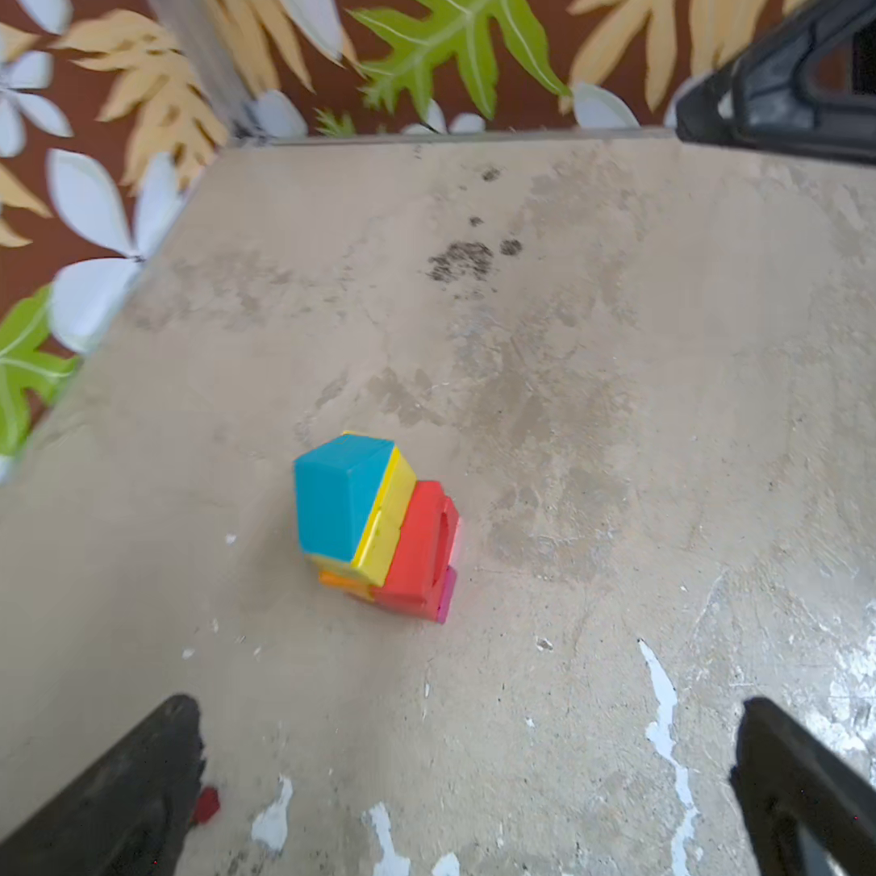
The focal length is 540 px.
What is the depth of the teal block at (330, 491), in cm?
24.4
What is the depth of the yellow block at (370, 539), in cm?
27.7
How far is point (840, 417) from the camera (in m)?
0.339
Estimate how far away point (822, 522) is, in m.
0.311
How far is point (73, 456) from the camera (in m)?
0.448
